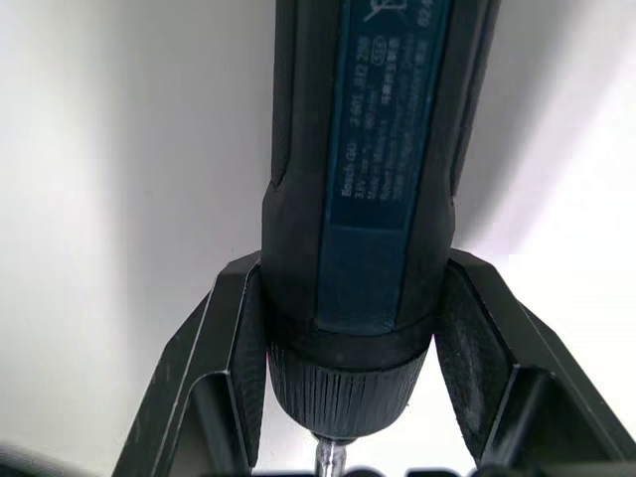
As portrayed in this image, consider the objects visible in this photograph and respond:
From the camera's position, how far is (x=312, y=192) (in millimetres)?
65

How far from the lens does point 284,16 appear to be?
0.064 metres

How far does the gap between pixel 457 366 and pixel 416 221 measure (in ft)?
0.109

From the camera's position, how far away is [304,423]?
91 millimetres

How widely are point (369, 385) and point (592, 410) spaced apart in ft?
0.122

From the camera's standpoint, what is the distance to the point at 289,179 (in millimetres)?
67

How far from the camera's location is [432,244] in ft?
0.227

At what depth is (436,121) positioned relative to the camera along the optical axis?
0.196 ft

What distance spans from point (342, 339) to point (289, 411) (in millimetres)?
33

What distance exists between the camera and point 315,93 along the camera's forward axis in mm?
60

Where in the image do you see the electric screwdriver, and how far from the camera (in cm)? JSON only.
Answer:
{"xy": [377, 148], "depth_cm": 6.0}

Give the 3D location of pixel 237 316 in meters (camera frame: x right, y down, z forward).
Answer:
(-0.013, 0.014, 0.067)

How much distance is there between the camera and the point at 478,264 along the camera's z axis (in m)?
0.077

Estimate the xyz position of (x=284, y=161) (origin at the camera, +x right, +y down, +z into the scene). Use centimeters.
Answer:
(-0.5, -1.2, 6.7)

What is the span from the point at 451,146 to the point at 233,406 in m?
0.055
